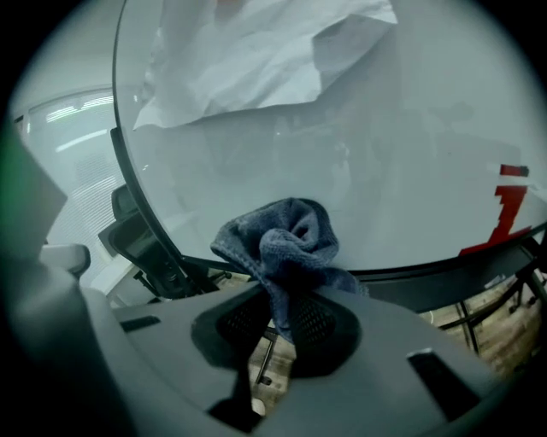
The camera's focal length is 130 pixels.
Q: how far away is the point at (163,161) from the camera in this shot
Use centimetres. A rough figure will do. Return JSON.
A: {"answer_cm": 12}
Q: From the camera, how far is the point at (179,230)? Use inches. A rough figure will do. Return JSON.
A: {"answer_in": 7}
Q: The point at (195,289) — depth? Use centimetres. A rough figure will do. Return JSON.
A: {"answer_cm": 79}
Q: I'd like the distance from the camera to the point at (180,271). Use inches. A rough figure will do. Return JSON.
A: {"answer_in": 28}
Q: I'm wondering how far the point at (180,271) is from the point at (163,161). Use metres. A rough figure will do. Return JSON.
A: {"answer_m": 0.88}
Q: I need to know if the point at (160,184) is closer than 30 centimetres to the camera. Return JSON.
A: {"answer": true}
